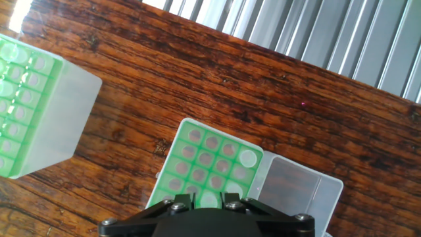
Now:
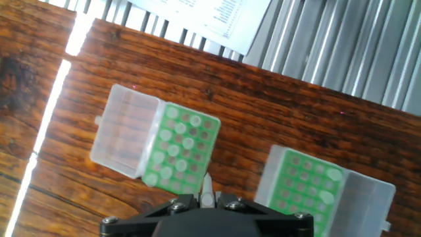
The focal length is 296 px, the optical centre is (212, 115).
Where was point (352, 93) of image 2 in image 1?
[287, 53]
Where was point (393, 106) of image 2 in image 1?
[340, 71]
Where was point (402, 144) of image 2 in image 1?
[348, 122]
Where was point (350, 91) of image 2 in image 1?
[283, 51]
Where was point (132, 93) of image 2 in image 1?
out of view
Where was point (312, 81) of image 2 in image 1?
[234, 35]
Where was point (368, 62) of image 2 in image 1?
[309, 13]
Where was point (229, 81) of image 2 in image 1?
[123, 27]
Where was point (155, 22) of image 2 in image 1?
out of view
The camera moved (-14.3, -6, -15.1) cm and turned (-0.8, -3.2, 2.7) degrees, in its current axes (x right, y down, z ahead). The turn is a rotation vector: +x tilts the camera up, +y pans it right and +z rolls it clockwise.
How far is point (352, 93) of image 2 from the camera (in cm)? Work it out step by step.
In image 1: (287, 53)
Lens distortion: small
Corrected for the turn = (287, 53) rotated by (0.8, 3.2, -2.7) degrees = (302, 44)
Parallax in x = 302 - 352 = -50 px
Pixels from centre = 302 - 212 = 90 px
Depth = (focal length · move right - pixels from centre · move ahead) / parallax = (296 · (-14.3) - 90 · (-15.1)) / (-50) = (-4232.8 - (-1359)) / (-50) = -2873.8 / (-50) = 57.5 cm
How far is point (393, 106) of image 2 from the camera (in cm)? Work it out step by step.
In image 1: (340, 71)
Lens distortion: small
Corrected for the turn = (340, 71) rotated by (0.8, 3.2, -2.7) degrees = (358, 59)
Parallax in y = 59 - 106 = -47 px
Pixels from centre = 59 - 115 = -56 px
Depth = (focal length · move down - pixels from centre · move ahead) / parallax = (296 · (-6) - (-56) · (-15.1)) / (-47) = (-1776 - 845.6) / (-47) = -2621.6 / (-47) = 55.8 cm
